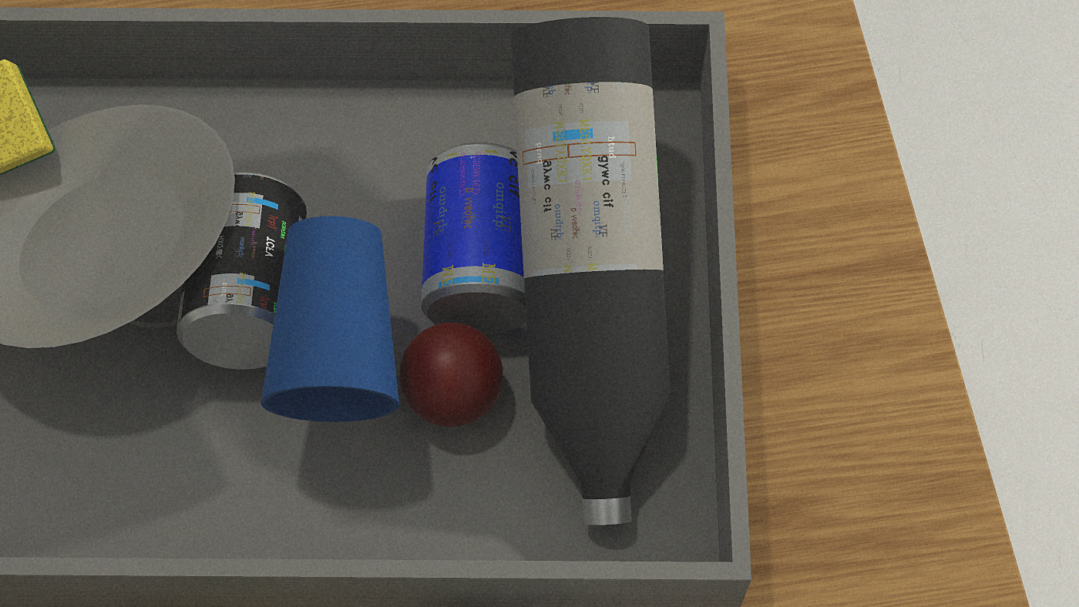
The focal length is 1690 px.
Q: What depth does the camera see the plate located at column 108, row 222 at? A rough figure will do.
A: Approximately 1108 millimeters
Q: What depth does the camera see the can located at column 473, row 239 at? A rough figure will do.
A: Approximately 1079 millimeters
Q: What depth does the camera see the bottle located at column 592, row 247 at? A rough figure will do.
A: Approximately 1023 millimeters
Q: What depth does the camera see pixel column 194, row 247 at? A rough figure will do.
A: Approximately 1060 millimeters
